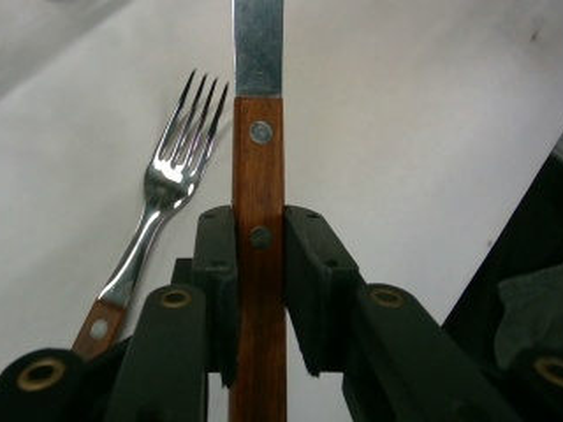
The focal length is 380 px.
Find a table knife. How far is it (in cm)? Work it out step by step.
Location: (259, 203)
Edge pixels: (234, 211), (282, 211)
Apparent size = 282 - 234 = 48 px
Real size: about 1.1 cm
Depth = focal length * real size / apparent size = 380 * 1.1 / 48 = 8.7 cm
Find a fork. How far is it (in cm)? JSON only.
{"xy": [157, 203], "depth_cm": 16.6}
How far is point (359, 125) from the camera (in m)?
0.197
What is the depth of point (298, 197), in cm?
18.0
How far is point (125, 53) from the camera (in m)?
0.188
